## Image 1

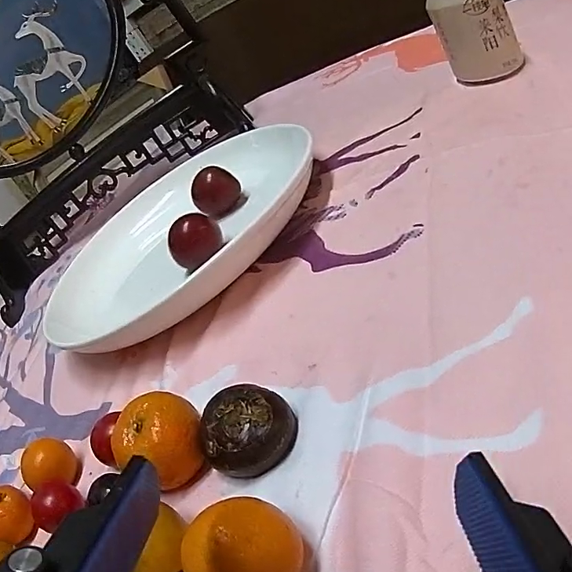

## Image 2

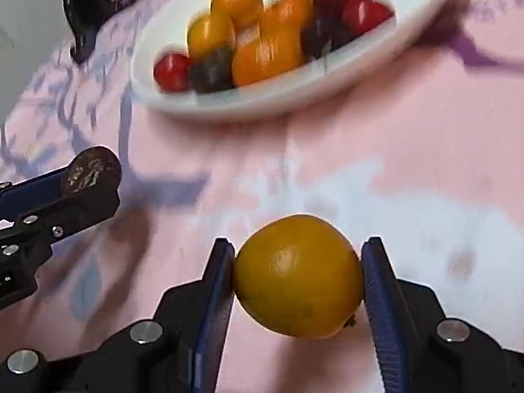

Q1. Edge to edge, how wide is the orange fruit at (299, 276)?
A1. The orange fruit at (299, 276) has a width of 1.4in.

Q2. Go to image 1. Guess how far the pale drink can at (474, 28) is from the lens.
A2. The depth at the pale drink can at (474, 28) is 12.0in.

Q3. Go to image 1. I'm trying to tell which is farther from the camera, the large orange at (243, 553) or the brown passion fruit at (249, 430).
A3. As for the large orange at (243, 553) and the brown passion fruit at (249, 430), the farther away is the brown passion fruit.

